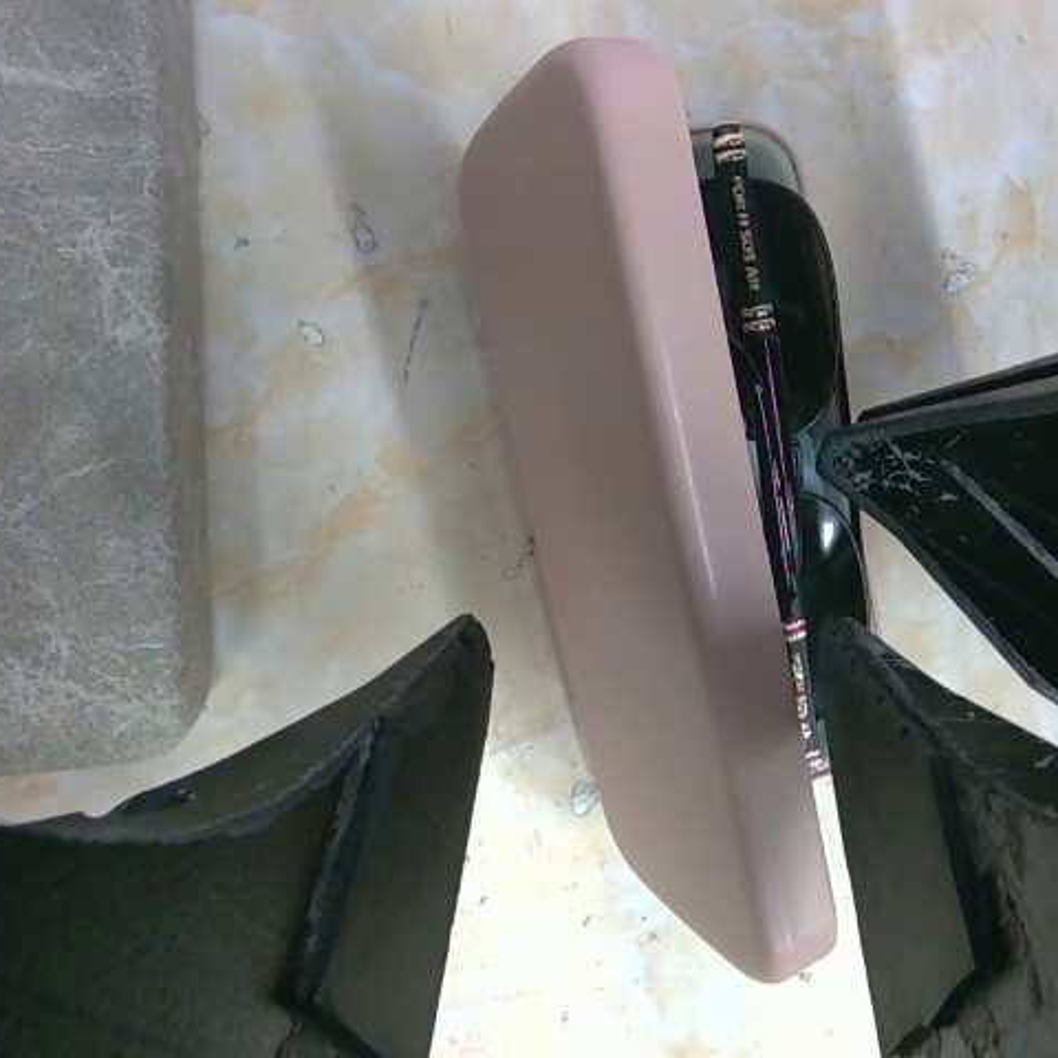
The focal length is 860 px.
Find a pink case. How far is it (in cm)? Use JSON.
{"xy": [583, 210], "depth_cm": 13.1}
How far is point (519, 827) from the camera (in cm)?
21.6
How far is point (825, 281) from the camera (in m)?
0.19
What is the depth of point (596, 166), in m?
0.12
